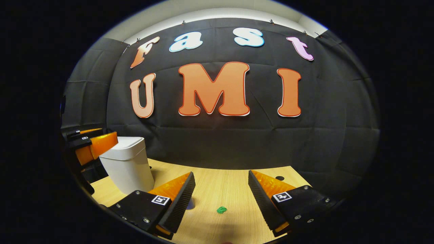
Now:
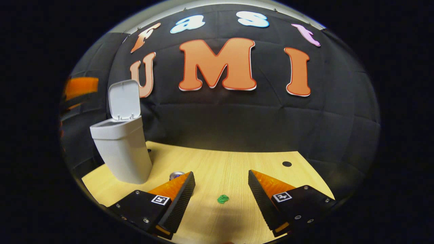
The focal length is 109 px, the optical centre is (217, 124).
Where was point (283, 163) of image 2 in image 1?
[276, 177]
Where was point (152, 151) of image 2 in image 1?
[153, 169]
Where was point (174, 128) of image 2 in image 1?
[174, 148]
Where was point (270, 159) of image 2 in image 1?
hidden
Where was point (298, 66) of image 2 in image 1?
[289, 88]
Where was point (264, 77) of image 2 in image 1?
[257, 102]
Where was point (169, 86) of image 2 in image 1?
[169, 109]
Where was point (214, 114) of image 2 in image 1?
[211, 137]
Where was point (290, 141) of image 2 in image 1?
[283, 158]
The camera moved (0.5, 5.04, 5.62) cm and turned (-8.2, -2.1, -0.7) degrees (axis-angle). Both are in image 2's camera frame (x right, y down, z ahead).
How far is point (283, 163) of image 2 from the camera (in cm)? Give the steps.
Same point in image 1: (276, 177)
Lens distortion: too large to triangulate
Estimated depth ≈ 46.6 cm
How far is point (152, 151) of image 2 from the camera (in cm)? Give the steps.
Same point in image 1: (153, 169)
Lens distortion: too large to triangulate
Estimated depth ≈ 58.8 cm
